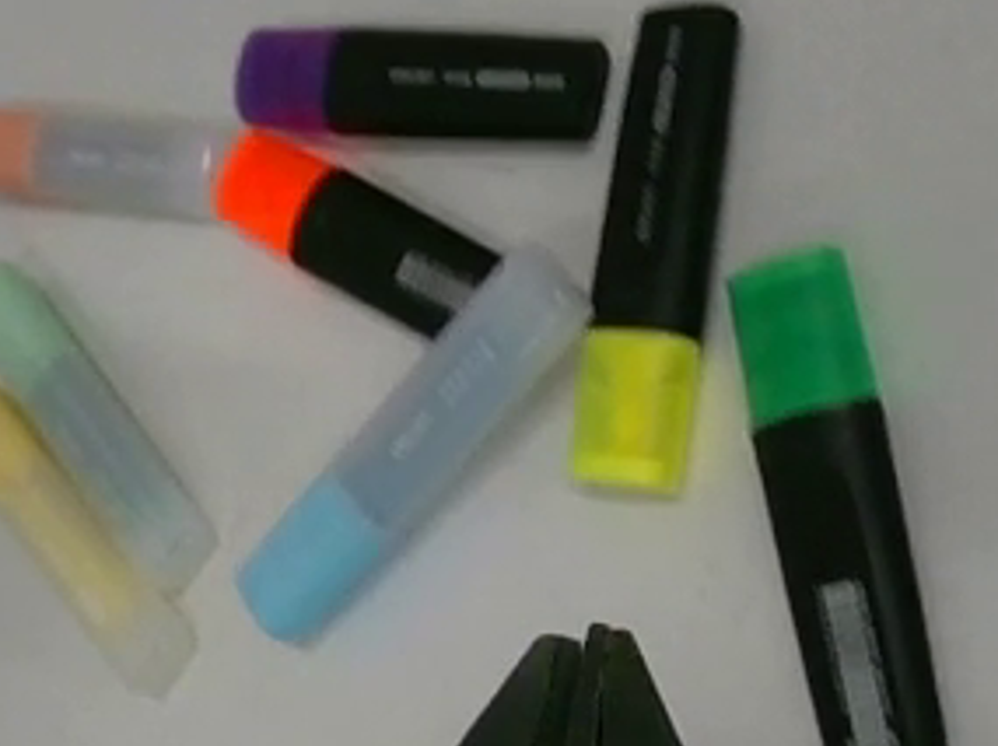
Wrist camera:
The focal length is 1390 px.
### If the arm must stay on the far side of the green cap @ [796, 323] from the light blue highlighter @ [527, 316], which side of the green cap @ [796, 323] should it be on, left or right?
right

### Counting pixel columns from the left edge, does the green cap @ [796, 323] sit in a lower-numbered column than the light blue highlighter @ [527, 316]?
no

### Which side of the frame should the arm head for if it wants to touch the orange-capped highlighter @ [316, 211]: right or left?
left

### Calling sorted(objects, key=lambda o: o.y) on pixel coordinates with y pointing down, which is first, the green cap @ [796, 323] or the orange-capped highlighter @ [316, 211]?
the orange-capped highlighter

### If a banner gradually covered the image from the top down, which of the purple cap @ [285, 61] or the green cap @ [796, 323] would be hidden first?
the purple cap

